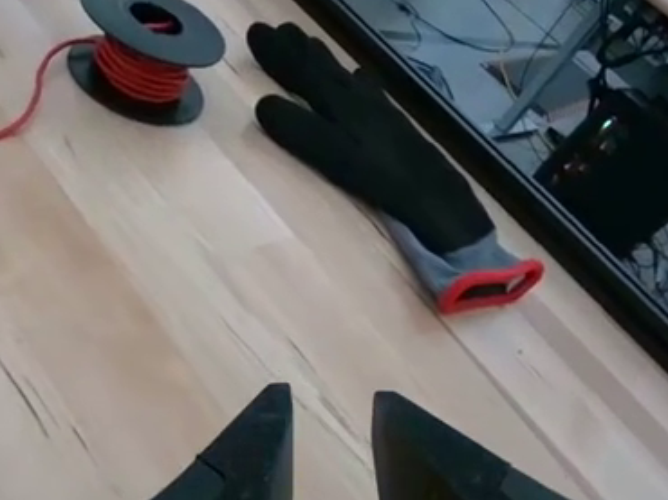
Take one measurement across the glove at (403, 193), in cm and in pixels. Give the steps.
Physical size ~ 22.0 cm
Opposite edges: (247, 33), (511, 303)
Apparent size = sqrt((511 - 247)**2 + (303 - 33)**2) = 378 px
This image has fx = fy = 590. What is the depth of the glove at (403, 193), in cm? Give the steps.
Depth = focal length * physical size / apparent size = 590 * 22.0 / 378 = 34.3 cm
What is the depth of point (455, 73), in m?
2.852
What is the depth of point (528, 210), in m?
0.374
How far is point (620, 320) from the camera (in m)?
0.358
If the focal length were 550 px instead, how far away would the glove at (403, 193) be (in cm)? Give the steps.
Depth = focal length * physical size / apparent size = 550 * 22.0 / 378 = 32.0 cm
